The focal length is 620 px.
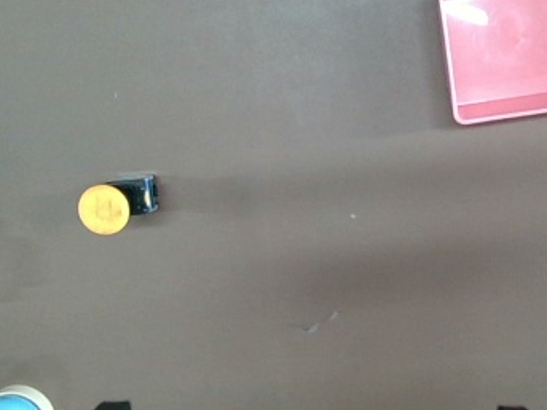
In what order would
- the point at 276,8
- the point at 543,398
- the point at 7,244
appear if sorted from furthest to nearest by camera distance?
1. the point at 7,244
2. the point at 543,398
3. the point at 276,8

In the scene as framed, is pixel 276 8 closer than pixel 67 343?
Yes

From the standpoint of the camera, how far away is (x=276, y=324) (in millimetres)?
576

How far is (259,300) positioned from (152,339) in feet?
0.354

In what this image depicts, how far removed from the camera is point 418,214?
0.536 metres

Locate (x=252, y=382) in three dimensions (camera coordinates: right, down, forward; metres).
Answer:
(-0.018, 0.167, 0.591)

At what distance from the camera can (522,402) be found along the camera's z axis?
1.833 ft

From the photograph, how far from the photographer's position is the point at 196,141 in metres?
0.550

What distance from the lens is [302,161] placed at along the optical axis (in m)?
0.541

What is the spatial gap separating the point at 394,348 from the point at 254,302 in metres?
0.137

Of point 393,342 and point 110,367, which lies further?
point 110,367

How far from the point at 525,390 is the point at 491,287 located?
0.353 ft

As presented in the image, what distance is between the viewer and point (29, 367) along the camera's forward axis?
2.031ft

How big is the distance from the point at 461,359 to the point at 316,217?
19.0 centimetres

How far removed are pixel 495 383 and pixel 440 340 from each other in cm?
6.8

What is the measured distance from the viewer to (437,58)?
1.661ft

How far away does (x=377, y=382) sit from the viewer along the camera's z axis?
1.884 ft

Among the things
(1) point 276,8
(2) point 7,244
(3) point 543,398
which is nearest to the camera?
(1) point 276,8

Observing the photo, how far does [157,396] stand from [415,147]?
33.8cm

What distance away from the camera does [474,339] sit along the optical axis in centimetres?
55.2

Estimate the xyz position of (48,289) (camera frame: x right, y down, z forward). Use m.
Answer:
(-0.203, 0.077, 0.599)

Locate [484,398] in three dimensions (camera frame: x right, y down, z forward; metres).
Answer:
(0.199, 0.183, 0.563)

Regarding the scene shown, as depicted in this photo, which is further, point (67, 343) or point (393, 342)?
point (67, 343)
